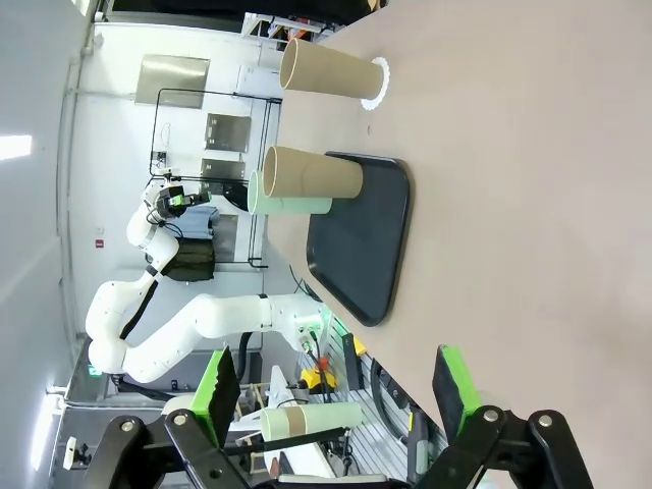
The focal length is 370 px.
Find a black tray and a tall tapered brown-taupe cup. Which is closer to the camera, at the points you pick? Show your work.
Black tray: at (354, 249), depth ≈ 64.9 cm
Tall tapered brown-taupe cup: at (318, 68), depth ≈ 50.9 cm
Depths: 50.9 < 64.9
Answer: tall tapered brown-taupe cup
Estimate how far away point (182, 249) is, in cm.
401.0
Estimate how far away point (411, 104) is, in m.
0.494
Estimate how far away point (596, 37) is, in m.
0.224
